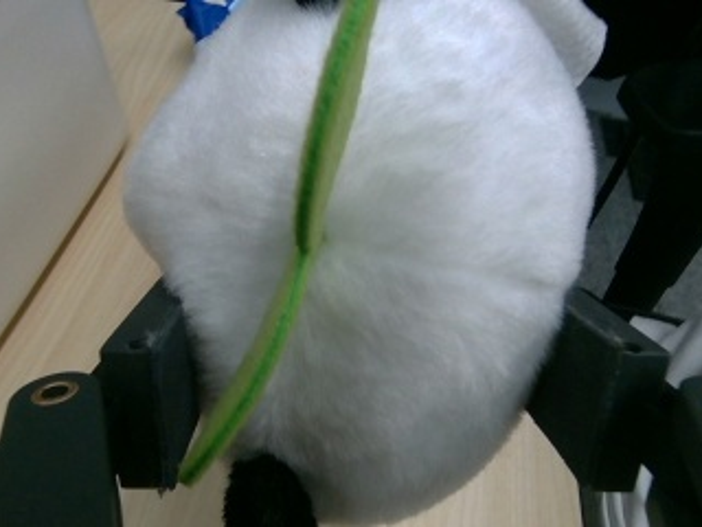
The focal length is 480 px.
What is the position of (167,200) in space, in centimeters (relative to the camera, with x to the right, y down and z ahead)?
(-3.1, -1.1, 7.9)

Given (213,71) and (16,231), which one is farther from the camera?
(16,231)

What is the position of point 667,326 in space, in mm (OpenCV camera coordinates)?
(288, 57, 454)

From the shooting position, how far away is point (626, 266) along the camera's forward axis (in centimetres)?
54.6

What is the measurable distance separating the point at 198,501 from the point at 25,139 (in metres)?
0.21

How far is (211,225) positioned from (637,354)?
67 millimetres

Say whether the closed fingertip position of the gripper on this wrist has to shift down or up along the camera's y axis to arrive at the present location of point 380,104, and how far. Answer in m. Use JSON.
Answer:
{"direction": "up", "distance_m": 0.032}

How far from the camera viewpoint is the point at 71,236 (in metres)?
0.30

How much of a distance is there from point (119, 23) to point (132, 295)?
320 millimetres

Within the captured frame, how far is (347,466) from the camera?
0.08 meters

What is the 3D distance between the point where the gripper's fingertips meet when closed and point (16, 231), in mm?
228

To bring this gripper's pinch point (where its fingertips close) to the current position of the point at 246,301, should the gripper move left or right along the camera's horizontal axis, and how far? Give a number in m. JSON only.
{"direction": "left", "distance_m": 0.019}

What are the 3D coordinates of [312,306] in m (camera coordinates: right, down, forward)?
(-0.006, 0.007, 0.076)

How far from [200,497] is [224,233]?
195 mm

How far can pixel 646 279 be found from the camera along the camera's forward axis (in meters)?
0.54

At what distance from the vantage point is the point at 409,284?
0.07m

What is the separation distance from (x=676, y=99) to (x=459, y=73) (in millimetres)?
399

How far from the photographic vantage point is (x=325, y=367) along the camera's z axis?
0.08 metres

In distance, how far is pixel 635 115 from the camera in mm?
394

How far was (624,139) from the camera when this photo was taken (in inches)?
58.41

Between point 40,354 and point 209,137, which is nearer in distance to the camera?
point 209,137

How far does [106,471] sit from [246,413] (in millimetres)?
25

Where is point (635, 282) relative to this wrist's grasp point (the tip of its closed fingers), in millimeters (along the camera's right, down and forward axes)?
(312, 13, 436)

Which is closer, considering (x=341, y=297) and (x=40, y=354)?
(x=341, y=297)

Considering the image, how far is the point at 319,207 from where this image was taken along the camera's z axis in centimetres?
7.1
